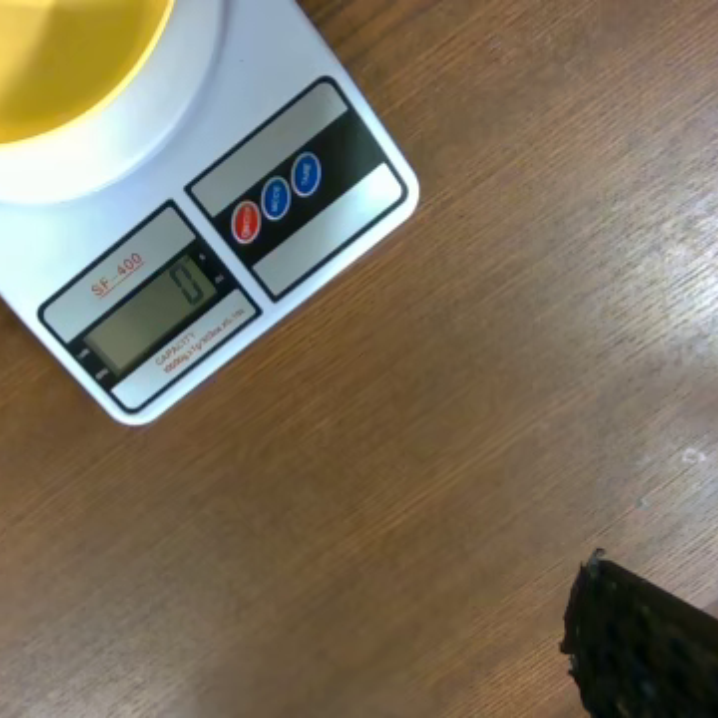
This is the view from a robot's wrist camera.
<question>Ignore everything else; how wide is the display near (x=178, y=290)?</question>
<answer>1.9 cm.</answer>
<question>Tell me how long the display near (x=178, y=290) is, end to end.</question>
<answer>5.2 cm.</answer>
